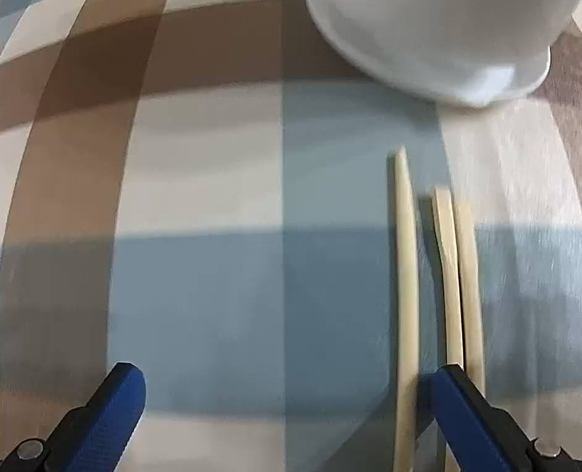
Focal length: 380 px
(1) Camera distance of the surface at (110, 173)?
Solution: 14.1 centimetres
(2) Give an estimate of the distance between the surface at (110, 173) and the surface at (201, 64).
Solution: 6.3 centimetres
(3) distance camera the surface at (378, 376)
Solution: 11.4 centimetres
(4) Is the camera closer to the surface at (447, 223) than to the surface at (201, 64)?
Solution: yes
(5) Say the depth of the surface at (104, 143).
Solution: 14.6 centimetres
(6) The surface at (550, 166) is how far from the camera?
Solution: 13.4 centimetres
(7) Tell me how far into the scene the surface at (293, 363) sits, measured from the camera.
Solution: 11.6 centimetres
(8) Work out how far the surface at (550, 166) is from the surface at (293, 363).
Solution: 13.3 centimetres
